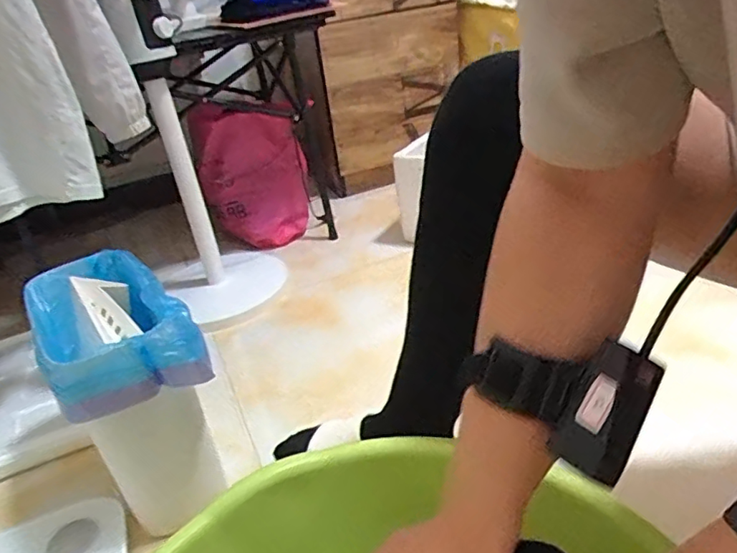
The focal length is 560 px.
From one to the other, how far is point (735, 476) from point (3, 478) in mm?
951

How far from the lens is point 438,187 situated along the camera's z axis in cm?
51.4

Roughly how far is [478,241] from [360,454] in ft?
0.760

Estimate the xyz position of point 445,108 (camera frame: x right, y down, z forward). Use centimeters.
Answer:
(6.6, -14.4, 47.7)

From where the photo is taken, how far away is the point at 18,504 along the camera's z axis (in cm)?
77.5

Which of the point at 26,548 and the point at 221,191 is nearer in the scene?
the point at 26,548

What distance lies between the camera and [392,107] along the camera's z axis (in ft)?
4.981

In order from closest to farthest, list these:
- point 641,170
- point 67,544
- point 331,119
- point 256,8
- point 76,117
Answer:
point 641,170
point 67,544
point 76,117
point 256,8
point 331,119

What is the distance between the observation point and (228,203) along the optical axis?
130.3cm

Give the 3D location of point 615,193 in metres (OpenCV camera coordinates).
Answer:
(0.135, -0.045, 0.304)

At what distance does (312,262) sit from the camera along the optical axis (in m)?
1.235

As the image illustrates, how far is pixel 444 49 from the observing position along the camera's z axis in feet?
4.835

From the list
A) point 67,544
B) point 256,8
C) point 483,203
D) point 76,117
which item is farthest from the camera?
point 256,8

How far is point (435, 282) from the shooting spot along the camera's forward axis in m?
0.557

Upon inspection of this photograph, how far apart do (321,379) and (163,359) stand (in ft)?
1.171

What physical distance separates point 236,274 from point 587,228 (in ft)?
3.212

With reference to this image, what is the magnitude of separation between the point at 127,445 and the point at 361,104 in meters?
1.108

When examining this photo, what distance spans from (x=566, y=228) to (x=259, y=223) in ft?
3.274

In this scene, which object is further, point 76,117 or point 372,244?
point 372,244

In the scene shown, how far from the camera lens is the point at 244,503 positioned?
485 millimetres

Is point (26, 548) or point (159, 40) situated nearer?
point (26, 548)

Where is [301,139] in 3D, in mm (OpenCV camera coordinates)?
(-160, -329, 1340)

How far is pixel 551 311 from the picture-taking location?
0.306 meters
